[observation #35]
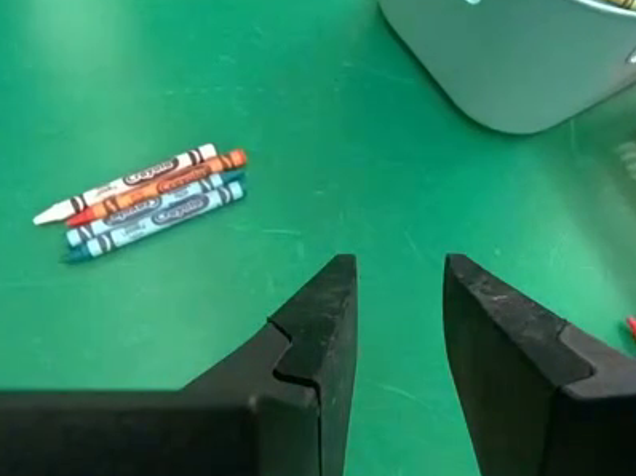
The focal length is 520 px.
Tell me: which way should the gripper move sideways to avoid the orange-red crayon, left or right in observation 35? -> right
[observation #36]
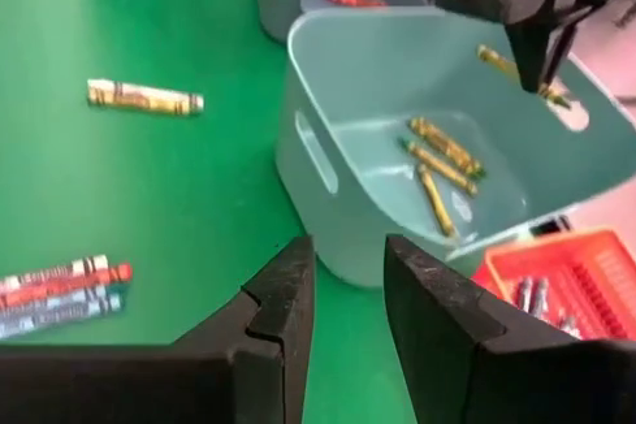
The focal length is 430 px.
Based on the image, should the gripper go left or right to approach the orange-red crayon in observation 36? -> left
